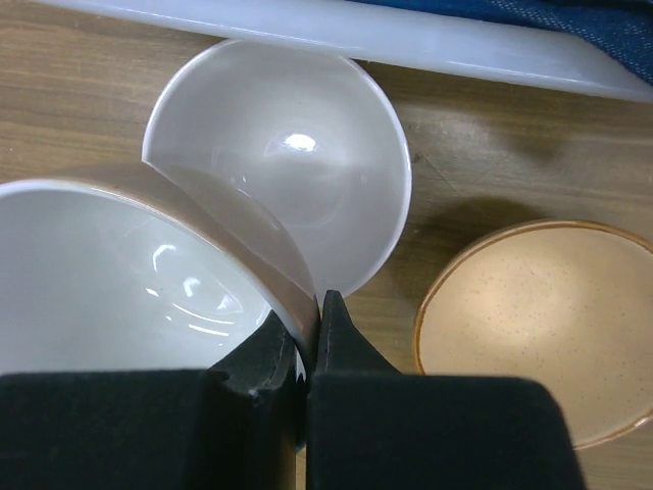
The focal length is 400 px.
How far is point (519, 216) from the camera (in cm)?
21.9
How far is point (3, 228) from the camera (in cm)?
11.7
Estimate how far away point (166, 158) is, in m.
0.219
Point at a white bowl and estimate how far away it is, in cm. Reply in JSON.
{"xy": [298, 128], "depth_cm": 21.8}
